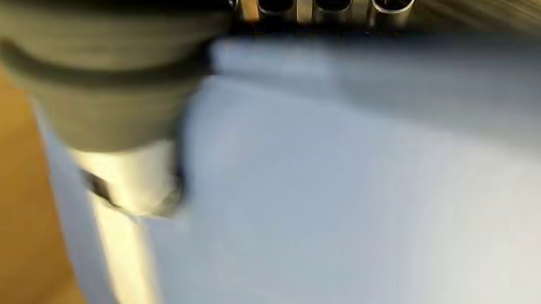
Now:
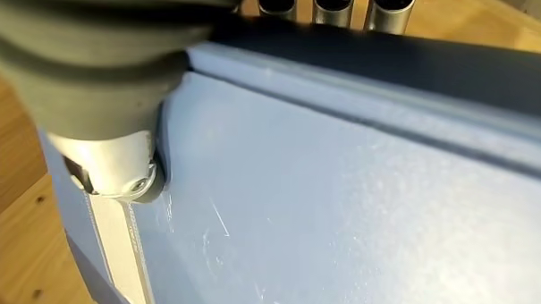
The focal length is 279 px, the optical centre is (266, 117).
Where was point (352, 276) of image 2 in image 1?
out of view
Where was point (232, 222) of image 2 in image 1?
out of view
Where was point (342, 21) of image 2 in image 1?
on the gripper
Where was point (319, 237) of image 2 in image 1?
out of view
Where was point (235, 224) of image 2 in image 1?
out of view
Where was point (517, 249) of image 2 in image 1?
out of view
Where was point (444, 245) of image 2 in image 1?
out of view
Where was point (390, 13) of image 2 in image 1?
on the gripper
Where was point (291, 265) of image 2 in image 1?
out of view
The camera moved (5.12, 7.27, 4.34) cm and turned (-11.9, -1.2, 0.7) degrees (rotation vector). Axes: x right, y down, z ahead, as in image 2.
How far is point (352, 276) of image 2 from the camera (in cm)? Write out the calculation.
Same point in image 1: out of view, so can't triangulate
Estimated depth ≈ 6.2 cm
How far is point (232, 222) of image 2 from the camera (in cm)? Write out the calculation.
Same point in image 1: out of view, so can't triangulate
Estimated depth ≈ 7.9 cm
